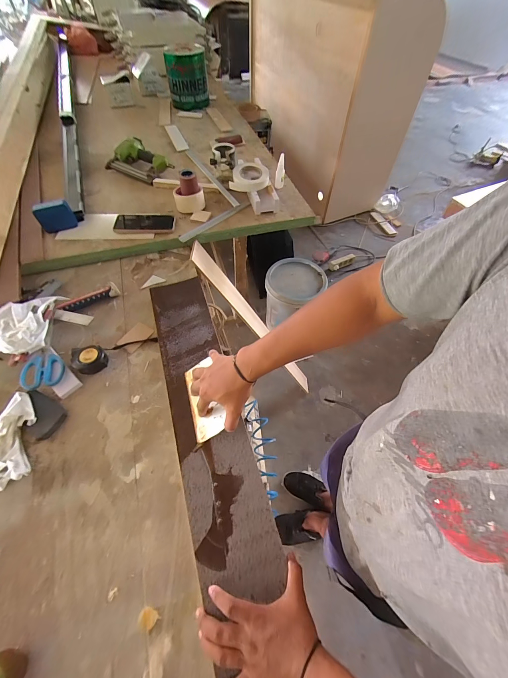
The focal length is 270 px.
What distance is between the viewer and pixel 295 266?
146.1 centimetres

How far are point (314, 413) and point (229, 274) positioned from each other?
116.9 cm

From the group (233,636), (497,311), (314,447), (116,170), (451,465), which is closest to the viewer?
(497,311)

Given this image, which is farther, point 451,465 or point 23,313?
point 23,313

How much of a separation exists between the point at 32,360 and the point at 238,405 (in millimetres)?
447

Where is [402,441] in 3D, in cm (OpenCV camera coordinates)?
(14.1, 9.7, 26.1)

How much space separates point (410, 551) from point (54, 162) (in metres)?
1.517

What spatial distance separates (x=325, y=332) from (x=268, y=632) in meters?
0.383

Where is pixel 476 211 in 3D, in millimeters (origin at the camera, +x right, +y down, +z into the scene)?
(191, -109, 235)

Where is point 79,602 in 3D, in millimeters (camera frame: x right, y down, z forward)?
(-250, 378, 394)

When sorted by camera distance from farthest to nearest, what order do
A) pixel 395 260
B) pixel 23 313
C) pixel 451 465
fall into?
1. pixel 23 313
2. pixel 395 260
3. pixel 451 465

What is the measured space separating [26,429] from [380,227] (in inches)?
99.10

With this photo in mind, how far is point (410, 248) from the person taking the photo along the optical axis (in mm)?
290

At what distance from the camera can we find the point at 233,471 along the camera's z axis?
47.5cm

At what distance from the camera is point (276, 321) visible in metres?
1.505

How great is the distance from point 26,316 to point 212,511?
0.561 meters

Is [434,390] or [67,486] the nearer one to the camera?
[434,390]

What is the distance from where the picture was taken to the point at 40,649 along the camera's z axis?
1.204 feet

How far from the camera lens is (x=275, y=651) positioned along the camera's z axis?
331 mm

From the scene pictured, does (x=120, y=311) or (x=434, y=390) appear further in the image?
(x=120, y=311)

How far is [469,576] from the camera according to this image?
0.190 meters

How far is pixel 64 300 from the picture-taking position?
66.5cm

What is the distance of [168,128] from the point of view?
1.203m
